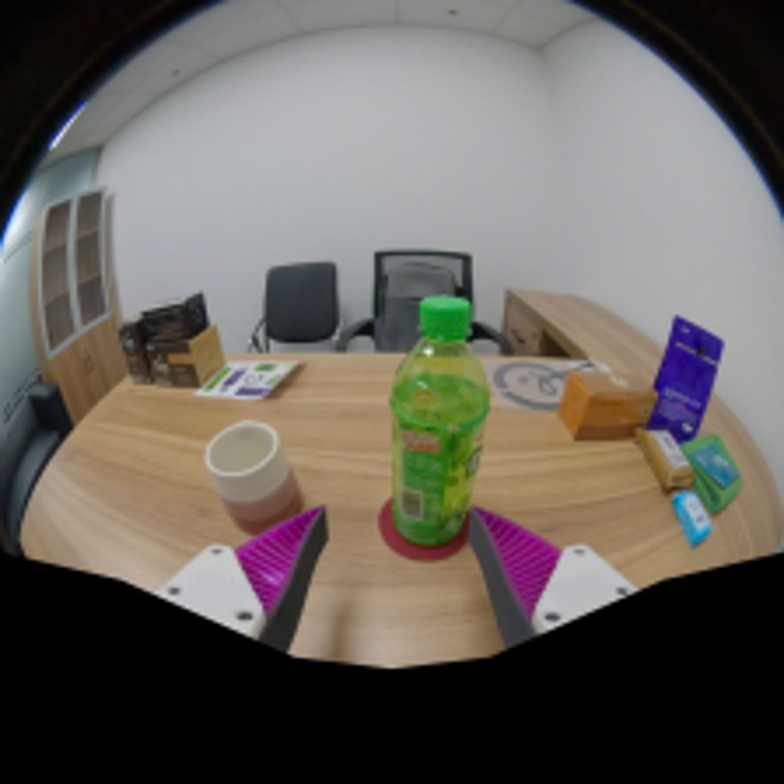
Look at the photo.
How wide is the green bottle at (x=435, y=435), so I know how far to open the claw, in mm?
54 mm.
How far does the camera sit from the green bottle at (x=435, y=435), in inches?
6.8 in.
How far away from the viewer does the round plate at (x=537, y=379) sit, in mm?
509 mm.
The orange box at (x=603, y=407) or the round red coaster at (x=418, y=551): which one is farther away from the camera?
The orange box.
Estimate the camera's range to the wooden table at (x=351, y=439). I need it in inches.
14.9 in.
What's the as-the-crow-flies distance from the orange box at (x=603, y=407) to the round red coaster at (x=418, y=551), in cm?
29.8 cm.
